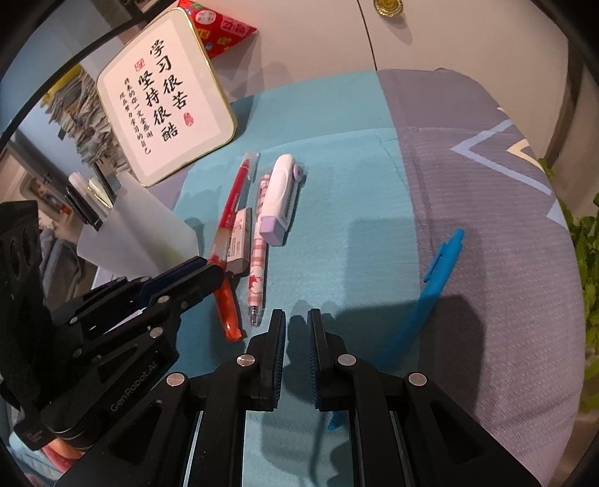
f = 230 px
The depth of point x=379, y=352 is 0.115 m.
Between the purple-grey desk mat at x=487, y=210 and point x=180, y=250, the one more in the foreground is the purple-grey desk mat at x=487, y=210.
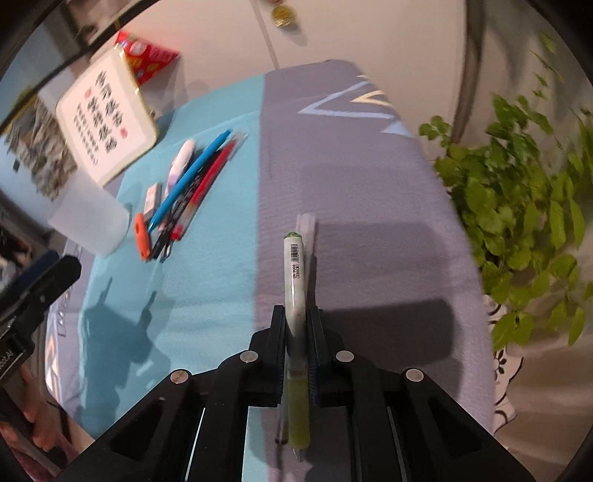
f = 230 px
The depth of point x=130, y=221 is 0.230 m.
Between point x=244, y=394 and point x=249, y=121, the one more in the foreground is point x=244, y=394.
